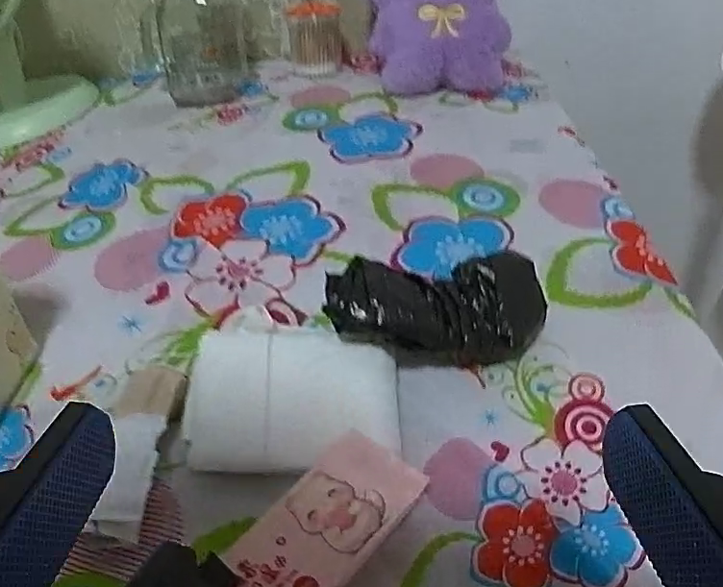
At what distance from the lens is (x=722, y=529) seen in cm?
6.9

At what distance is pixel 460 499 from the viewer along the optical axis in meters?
0.221

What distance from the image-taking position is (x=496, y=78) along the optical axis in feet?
1.736

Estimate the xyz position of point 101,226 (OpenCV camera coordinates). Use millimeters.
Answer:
(-185, -45, 391)

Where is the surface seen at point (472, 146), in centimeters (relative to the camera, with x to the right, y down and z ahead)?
(8.8, -11.5, 45.1)

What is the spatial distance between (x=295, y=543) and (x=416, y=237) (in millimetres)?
211

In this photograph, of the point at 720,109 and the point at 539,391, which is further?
the point at 720,109

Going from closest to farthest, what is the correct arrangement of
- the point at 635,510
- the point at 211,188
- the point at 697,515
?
the point at 697,515 < the point at 635,510 < the point at 211,188

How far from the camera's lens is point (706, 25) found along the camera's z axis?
616 mm

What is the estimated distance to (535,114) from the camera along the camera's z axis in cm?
49.6

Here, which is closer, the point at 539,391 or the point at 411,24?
the point at 539,391

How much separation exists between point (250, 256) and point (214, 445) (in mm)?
148

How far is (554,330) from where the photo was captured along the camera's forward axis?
0.289 m

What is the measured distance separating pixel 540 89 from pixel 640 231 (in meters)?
0.249

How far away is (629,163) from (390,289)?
0.634 meters

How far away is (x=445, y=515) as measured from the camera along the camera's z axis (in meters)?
0.216

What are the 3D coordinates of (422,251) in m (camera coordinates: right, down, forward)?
(0.036, -0.025, 0.346)

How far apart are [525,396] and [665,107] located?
2.041 ft

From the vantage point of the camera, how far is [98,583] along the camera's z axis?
0.634 ft

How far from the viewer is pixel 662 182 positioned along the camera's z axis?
2.513 feet

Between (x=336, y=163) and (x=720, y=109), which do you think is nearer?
(x=336, y=163)

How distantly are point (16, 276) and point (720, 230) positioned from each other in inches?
36.79

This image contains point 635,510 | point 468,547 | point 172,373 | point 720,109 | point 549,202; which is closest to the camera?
point 635,510
